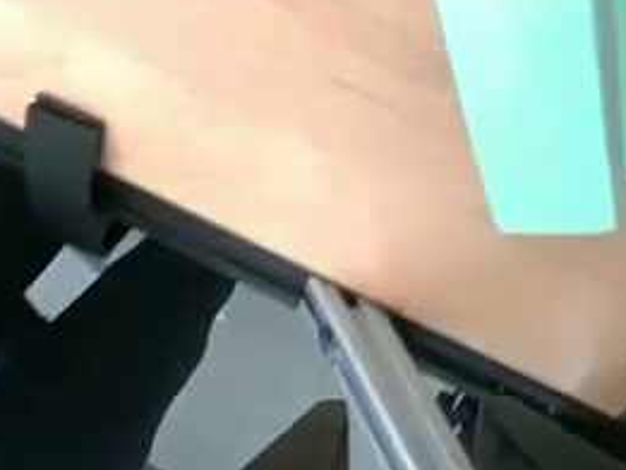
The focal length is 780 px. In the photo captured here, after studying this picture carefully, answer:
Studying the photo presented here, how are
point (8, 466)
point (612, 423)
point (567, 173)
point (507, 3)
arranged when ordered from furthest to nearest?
point (8, 466) → point (612, 423) → point (567, 173) → point (507, 3)

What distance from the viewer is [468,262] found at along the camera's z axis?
0.237 metres

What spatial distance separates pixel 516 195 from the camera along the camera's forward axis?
0.579 feet

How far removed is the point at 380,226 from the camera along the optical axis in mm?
241

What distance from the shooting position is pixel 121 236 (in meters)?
0.288

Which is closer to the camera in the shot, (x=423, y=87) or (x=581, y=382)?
(x=423, y=87)

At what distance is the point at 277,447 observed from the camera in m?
0.085

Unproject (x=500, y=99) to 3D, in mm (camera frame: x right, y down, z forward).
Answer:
(38, -27, 159)

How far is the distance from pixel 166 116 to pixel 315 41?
59 millimetres

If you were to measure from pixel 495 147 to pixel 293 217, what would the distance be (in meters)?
0.096

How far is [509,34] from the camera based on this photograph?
0.483ft

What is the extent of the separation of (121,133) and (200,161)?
2.8 cm

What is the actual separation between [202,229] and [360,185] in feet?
0.213

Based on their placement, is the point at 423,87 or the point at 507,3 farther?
the point at 423,87

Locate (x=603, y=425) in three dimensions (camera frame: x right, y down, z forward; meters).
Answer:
(0.096, 0.063, 0.249)

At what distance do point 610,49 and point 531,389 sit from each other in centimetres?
14.0

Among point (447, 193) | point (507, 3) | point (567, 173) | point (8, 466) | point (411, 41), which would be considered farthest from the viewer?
point (8, 466)

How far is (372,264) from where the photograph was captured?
9.89 inches

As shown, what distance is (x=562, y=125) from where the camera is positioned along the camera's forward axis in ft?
0.521

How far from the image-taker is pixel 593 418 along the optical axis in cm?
25.1

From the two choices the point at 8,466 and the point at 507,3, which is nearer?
the point at 507,3

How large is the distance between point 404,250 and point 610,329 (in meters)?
0.067

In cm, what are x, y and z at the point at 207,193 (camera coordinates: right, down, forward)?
(-3.4, -1.3, 25.9)
